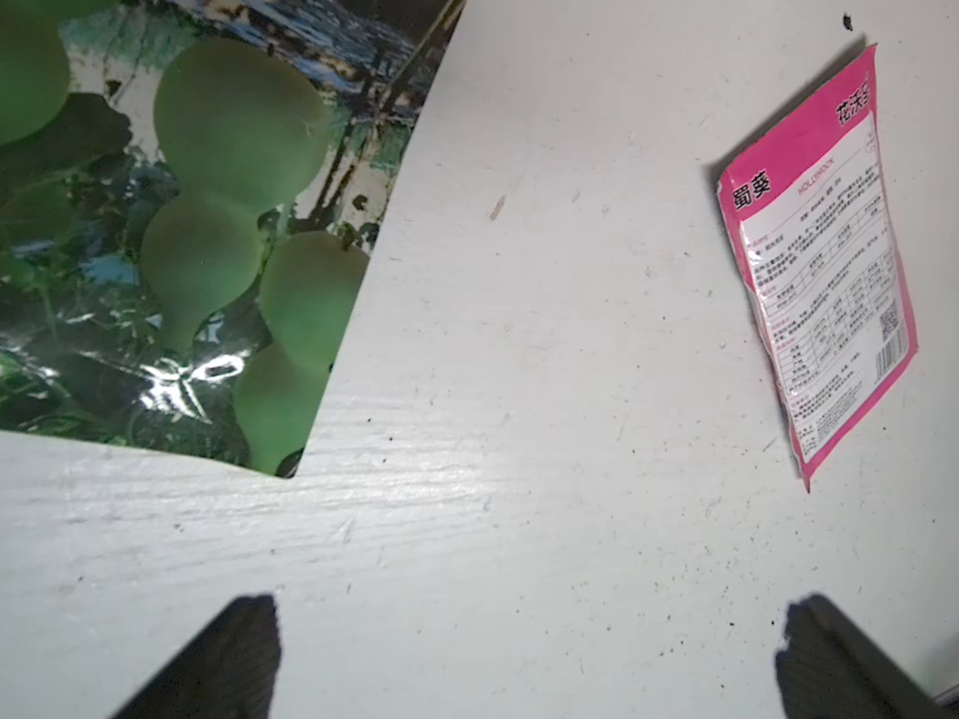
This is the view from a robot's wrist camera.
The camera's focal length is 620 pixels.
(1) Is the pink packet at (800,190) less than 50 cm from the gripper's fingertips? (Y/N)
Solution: Y
